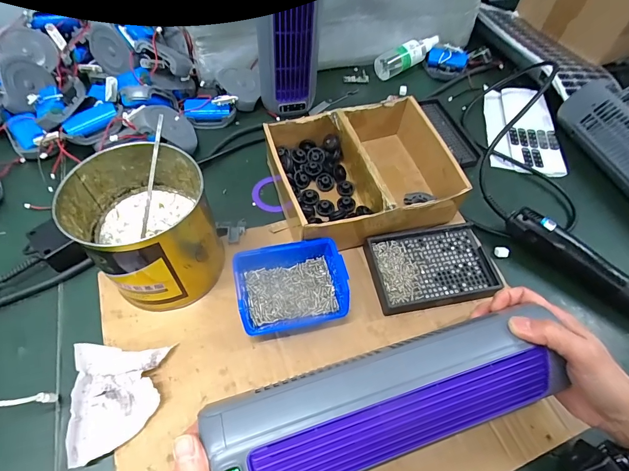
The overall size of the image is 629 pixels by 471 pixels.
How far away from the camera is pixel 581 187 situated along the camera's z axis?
53.3cm

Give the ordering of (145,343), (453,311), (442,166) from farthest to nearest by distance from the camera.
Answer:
1. (442,166)
2. (453,311)
3. (145,343)

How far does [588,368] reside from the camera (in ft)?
0.904

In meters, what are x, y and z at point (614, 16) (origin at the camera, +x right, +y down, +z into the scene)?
(0.566, -0.414, 0.683)

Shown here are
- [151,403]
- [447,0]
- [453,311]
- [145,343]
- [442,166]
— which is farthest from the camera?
[447,0]

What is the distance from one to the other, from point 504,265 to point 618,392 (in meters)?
0.193

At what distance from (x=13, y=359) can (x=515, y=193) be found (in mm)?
627

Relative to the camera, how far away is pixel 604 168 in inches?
21.17

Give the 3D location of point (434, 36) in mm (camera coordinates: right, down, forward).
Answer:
(217, -360, 654)

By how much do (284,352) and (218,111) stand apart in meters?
0.356

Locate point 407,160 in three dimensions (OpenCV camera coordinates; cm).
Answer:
(13.3, -10.7, 51.7)

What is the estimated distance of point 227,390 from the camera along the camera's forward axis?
34.5cm

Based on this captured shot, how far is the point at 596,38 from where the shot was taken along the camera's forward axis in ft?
2.363

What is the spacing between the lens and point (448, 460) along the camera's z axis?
1.073ft

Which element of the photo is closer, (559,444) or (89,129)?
(559,444)

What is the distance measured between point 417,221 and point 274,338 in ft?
0.690

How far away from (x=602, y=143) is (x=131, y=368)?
0.676 meters

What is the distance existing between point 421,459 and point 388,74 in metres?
0.561

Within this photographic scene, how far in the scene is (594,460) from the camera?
0.990 feet

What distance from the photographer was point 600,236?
0.528 metres

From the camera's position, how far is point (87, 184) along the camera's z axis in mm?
345

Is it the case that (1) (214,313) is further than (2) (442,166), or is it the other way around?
(2) (442,166)

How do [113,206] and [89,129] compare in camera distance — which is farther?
[89,129]
